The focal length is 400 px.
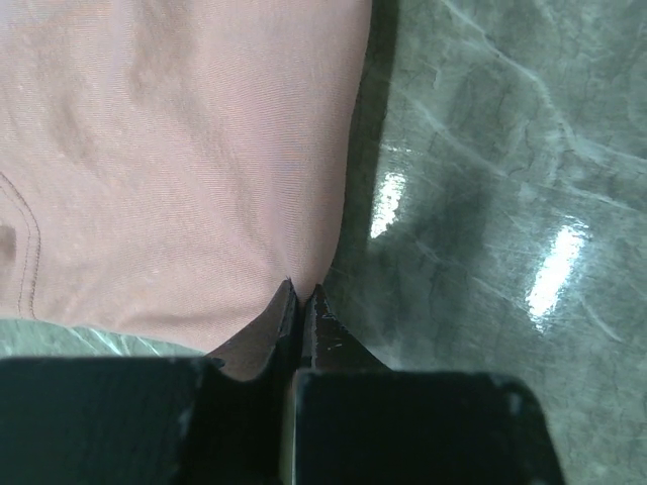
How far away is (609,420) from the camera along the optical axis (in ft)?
0.440

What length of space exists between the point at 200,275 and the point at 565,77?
159 millimetres

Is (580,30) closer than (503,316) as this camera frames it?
Yes

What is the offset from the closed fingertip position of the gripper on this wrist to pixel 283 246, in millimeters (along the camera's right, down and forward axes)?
(-9, -17, 4)

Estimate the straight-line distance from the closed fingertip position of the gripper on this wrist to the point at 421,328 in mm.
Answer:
47

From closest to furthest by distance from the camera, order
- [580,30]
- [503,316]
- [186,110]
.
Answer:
[580,30] → [503,316] → [186,110]

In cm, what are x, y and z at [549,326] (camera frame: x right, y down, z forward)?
(7.9, 2.8, 13.6)

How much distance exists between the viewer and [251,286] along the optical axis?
0.570ft

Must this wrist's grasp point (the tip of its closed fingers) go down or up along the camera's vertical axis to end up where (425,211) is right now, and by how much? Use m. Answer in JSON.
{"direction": "up", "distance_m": 0.030}

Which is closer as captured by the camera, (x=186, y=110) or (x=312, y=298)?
(x=312, y=298)

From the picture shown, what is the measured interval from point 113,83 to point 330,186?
10.6 centimetres

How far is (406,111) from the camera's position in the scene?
13.9 cm

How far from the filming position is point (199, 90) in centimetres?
15.9

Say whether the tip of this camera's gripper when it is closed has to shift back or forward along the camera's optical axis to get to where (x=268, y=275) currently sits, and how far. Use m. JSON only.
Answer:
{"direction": "forward", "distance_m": 0.019}

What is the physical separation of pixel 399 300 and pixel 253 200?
2.78 inches

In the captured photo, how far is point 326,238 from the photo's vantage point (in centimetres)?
15.2

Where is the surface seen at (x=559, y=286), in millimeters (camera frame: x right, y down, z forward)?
(80, 14, 132)

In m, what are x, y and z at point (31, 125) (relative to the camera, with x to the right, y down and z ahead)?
(-0.140, -0.058, 0.189)

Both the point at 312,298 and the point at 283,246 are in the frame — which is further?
the point at 283,246

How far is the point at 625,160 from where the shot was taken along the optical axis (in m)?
0.118

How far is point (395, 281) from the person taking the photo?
0.153 meters

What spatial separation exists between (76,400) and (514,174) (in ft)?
0.441

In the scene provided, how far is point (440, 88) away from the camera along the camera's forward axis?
13.4 cm

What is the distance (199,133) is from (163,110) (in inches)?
0.77

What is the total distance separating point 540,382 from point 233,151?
145 mm

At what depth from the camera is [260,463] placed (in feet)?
0.207

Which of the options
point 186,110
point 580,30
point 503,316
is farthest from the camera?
point 186,110
